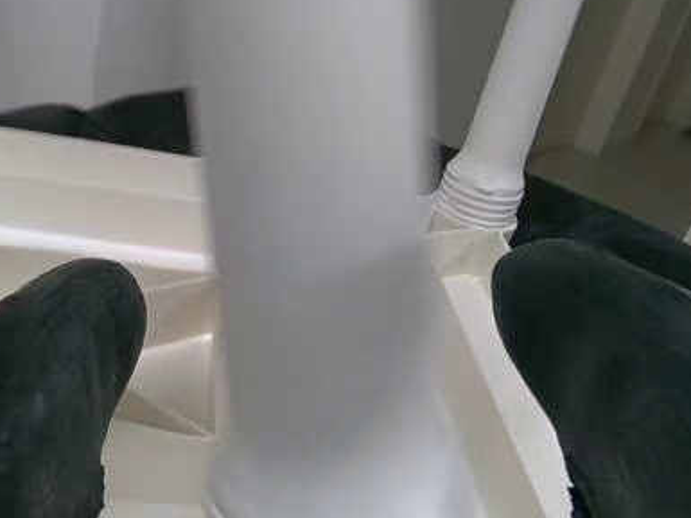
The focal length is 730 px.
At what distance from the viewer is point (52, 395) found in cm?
6.7

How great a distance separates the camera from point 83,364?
74 mm

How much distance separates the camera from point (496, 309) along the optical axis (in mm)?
108

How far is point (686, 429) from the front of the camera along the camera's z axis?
0.224ft

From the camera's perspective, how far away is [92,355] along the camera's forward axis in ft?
0.25

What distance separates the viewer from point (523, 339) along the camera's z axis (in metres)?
0.10

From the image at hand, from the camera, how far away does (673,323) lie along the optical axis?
0.247ft

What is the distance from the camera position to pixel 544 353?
0.09 m
